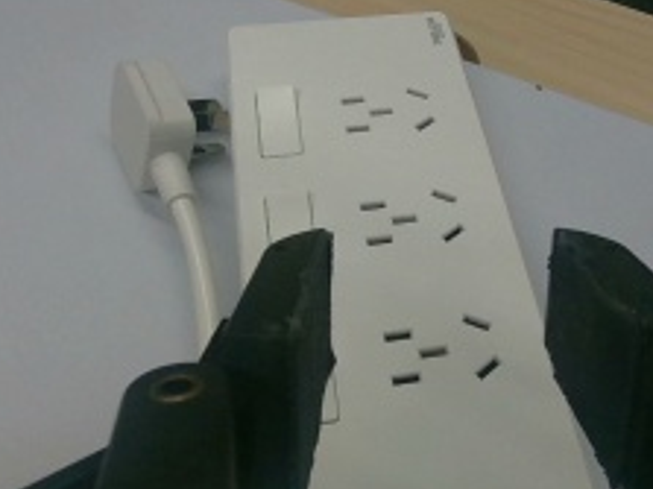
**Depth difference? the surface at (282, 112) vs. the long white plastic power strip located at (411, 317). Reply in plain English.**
37 mm more distance.

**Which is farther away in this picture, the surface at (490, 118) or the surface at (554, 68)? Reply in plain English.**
The surface at (554, 68).

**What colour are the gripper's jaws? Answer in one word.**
Black

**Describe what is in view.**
A power strip with several sockets and switches lies on a pale surface, with a plug and its cord to the left of it. The dark jaws of a gripper reach in from the lower part of the view, and a wood-toned surface shows at the top right.

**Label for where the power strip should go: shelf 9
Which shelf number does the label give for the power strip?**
The label gives shelf 9.

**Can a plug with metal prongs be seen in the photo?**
Yes, on the left.

